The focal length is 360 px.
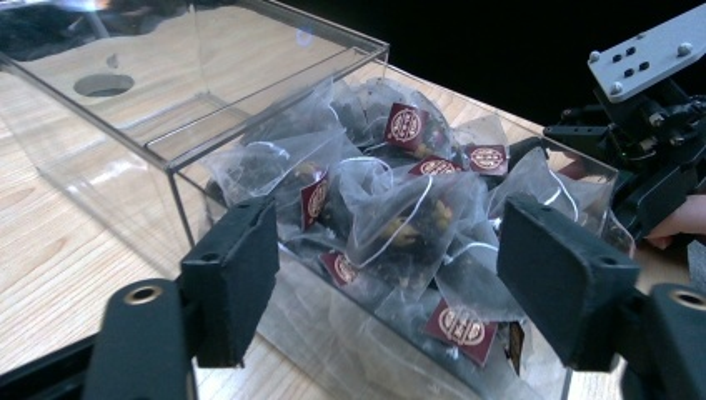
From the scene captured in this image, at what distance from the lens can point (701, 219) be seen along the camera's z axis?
0.22 meters

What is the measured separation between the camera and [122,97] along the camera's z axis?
0.959 ft

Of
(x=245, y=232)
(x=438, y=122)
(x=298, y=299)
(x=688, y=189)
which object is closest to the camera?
(x=245, y=232)

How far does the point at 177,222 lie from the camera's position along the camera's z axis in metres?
0.15

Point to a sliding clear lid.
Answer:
(208, 75)

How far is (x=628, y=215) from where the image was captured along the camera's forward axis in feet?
0.69

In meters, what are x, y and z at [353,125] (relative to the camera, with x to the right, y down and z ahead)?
(0.000, -0.039, 0.189)

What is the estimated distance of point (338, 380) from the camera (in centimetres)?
16.4

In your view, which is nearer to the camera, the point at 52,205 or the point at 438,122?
the point at 438,122

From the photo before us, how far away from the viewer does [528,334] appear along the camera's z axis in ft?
0.42

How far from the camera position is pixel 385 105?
187 mm

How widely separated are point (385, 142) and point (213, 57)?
209 mm

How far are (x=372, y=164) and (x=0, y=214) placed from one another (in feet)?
0.82

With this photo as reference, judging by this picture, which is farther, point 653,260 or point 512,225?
point 653,260

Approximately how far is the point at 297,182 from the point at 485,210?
77 millimetres

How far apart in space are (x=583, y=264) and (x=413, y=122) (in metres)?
0.12

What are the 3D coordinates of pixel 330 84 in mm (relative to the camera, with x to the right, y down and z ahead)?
(-11, -57, 178)

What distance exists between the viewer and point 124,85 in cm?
28.6
